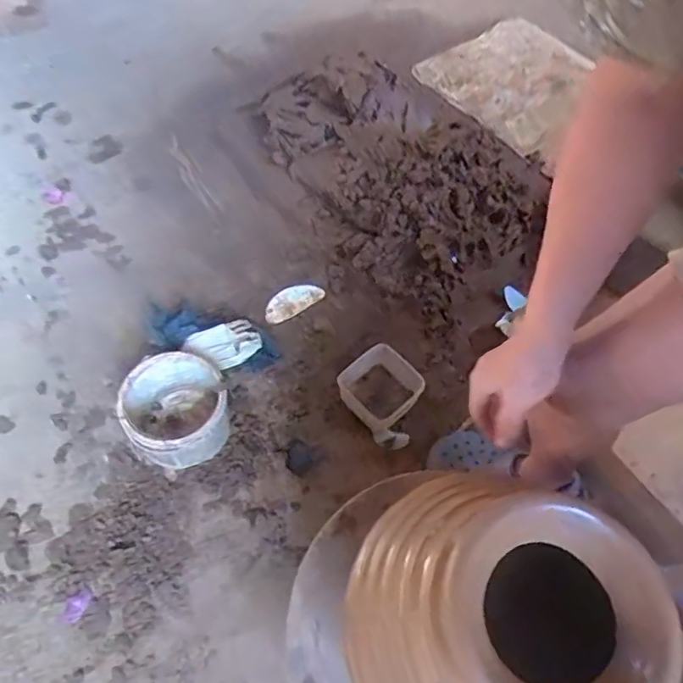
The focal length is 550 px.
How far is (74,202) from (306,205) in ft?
1.86

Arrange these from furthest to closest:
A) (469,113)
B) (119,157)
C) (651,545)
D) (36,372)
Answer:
(469,113) → (119,157) → (36,372) → (651,545)

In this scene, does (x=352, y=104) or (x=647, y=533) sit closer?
(x=647, y=533)

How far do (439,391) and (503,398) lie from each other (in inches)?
24.42

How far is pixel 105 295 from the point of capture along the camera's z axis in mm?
1244

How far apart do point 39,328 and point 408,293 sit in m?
0.80

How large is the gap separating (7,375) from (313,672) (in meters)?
0.84

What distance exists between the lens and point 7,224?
1259 millimetres

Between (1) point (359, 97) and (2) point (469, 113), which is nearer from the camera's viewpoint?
(1) point (359, 97)

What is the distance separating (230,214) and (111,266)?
1.008ft

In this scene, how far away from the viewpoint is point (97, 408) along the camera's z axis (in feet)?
3.46

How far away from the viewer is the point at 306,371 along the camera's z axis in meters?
1.14

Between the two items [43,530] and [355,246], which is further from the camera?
[355,246]

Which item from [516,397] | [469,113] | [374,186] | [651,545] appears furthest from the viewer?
[469,113]

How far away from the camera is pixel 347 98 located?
4.462ft

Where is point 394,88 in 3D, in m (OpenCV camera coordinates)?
(0.137, -0.655, 1.414)

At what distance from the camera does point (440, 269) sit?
1.19 metres

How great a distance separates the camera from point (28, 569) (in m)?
0.91

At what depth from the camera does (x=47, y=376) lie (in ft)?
3.75

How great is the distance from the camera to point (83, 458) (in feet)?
3.30

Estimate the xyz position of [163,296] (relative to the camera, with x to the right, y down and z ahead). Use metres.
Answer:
(-0.406, -0.103, 1.244)

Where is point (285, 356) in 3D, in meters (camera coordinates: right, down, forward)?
(-0.117, 0.031, 1.146)

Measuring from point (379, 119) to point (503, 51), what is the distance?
0.67 metres
